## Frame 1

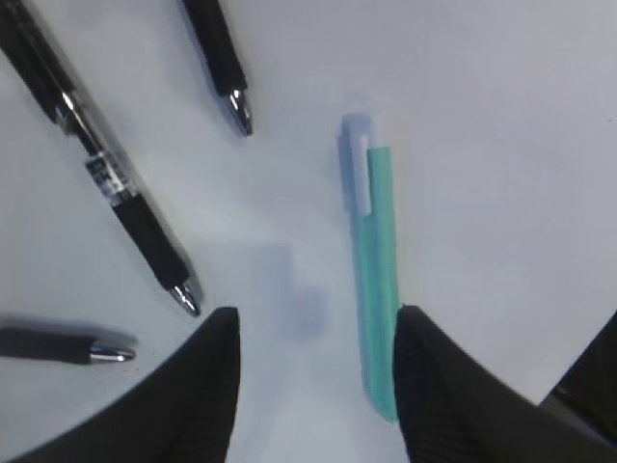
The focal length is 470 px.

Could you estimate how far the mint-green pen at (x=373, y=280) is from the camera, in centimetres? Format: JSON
{"result_cm": 18.3}
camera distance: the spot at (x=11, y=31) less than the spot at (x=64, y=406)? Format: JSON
{"result": true}
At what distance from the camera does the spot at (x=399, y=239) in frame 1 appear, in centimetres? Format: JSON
{"result_cm": 18.8}
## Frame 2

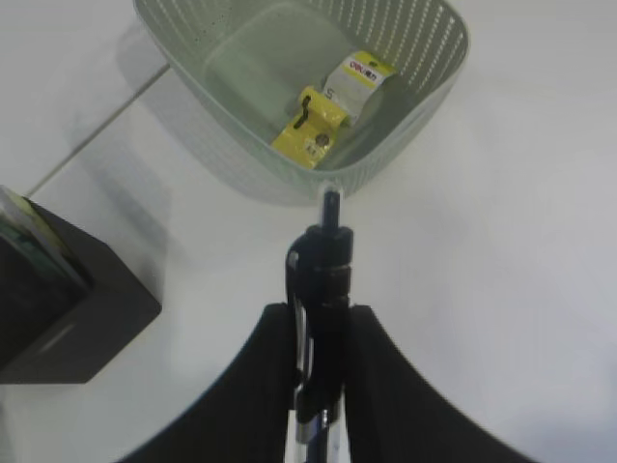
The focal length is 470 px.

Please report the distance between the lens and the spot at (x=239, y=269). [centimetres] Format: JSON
{"result_cm": 35.8}
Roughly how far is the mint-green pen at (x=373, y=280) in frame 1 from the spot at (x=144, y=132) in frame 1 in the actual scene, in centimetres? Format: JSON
{"result_cm": 10.3}
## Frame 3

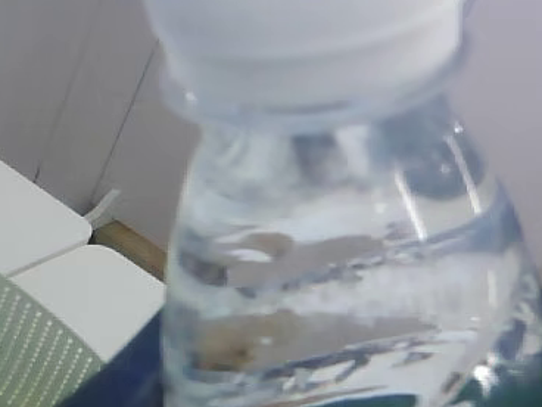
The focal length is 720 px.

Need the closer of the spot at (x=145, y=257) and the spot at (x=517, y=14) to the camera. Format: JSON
{"result": "spot at (x=517, y=14)"}
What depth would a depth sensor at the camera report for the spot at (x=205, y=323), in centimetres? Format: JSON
{"result_cm": 8.9}
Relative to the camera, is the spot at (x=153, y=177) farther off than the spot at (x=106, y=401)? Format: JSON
{"result": true}
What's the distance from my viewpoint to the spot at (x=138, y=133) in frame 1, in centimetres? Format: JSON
{"result_cm": 17.7}
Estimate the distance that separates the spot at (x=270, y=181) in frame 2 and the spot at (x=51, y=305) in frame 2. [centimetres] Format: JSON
{"result_cm": 17.9}
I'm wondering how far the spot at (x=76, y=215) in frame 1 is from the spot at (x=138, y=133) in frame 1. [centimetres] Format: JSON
{"result_cm": 4.1}
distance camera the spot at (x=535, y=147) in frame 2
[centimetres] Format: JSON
{"result_cm": 36.9}
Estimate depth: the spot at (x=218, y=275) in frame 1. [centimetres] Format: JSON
{"result_cm": 19.1}
